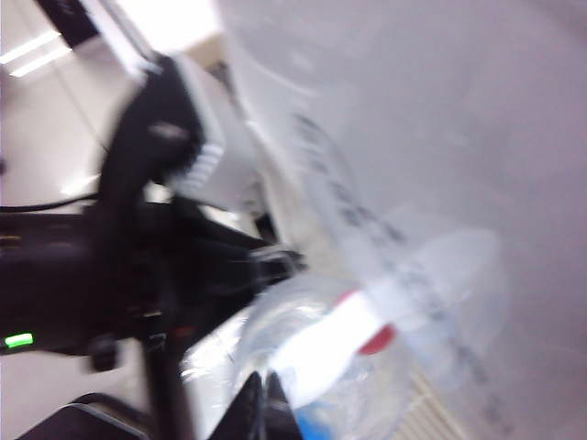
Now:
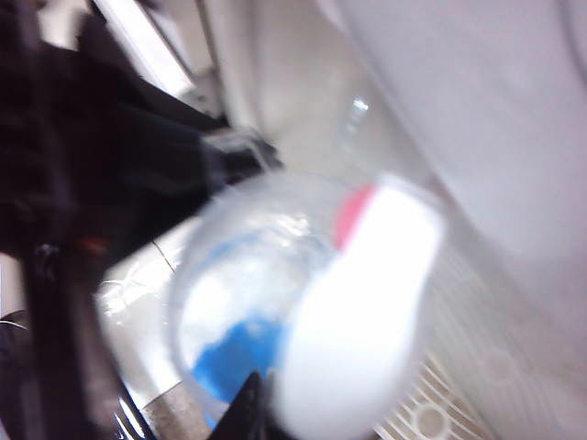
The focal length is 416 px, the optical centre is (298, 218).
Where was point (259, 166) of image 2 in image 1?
[294, 272]
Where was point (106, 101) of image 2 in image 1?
[197, 242]
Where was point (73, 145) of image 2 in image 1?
[183, 275]
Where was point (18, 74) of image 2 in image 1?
[151, 234]
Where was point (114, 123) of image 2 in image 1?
[202, 257]
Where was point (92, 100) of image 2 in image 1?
[189, 243]
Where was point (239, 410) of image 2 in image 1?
on the gripper
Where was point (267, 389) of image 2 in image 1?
on the gripper
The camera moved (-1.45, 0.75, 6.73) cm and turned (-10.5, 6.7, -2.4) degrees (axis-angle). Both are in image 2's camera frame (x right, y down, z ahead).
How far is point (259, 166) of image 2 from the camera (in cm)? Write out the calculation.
Match in image 1: (294, 272)
Lens distortion: small
Without the rotation = (294, 272) rotated by (10.5, -6.7, 2.4) degrees = (244, 194)
Disparity in y = 194 - 166 = 28 px
Pixels from centre = 194 - 218 = -24 px
Depth = (focal length × move down - pixels from centre × move ahead) / disparity = (416 × 0.75 - (-24) × 6.73) / 28 = (312 - (-161.52)) / 28 = 473.52 / 28 = 16.9 cm
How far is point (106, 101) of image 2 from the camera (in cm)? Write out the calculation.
Match in image 1: (197, 242)
Lens distortion: small
Without the rotation = (197, 242) rotated by (10.5, -6.7, 2.4) degrees = (143, 159)
Disparity in y = 159 - 101 = 58 px
Pixels from centre = 159 - 218 = -59 px
Depth = (focal length × move down - pixels from centre × move ahead) / disparity = (416 × 0.75 - (-59) × 6.73) / 58 = (312 - (-397.07)) / 58 = 709.07 / 58 = 12.2 cm
